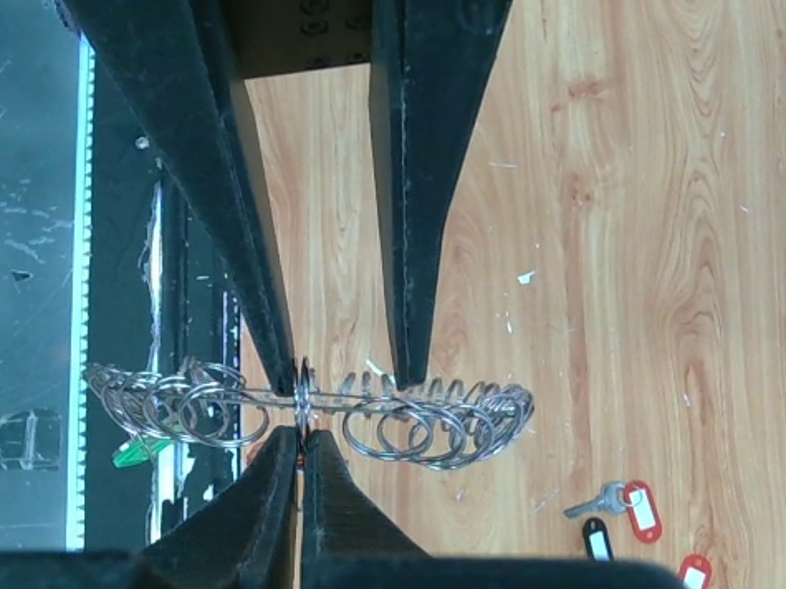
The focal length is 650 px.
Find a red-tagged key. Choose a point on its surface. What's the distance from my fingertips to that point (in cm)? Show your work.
Where the fingertips would meet: pixel (302, 446), depth ≈ 14.9 cm
Red-tagged key: pixel (639, 498), depth ≈ 49.8 cm
Forward = object depth - fingertip depth = 49.8 - 14.9 = 34.9 cm
Right of the fingertips ≈ 24.7 cm
Down from the fingertips ≈ 8.7 cm
Distance = √(forward² + right² + down²) = √(34.9² + 24.7² + 8.7²) = 43.6 cm
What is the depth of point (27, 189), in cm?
50.8
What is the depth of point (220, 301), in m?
0.51
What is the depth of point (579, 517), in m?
0.50
